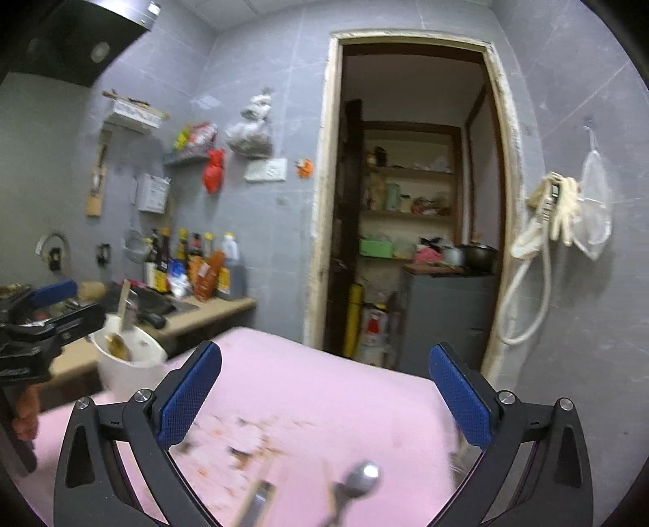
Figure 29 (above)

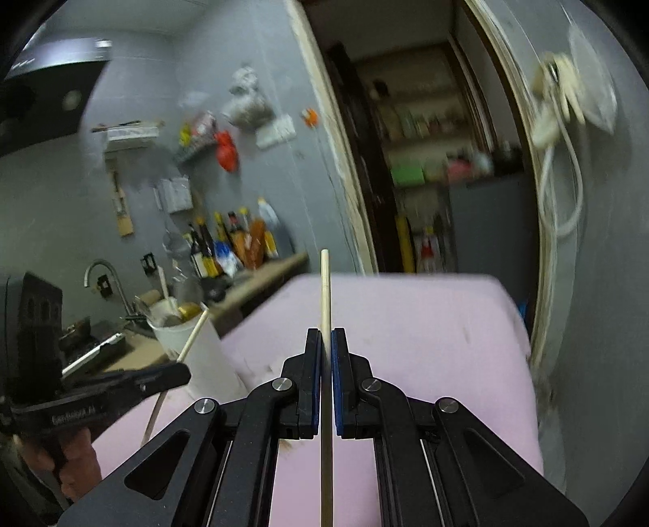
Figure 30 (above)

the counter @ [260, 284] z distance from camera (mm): 756
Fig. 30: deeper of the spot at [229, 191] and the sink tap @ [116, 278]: spot at [229, 191]
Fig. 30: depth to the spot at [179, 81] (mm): 942
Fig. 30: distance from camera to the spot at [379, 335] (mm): 347
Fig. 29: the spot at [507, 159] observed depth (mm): 674
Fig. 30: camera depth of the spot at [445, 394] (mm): 209
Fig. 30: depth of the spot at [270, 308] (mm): 534
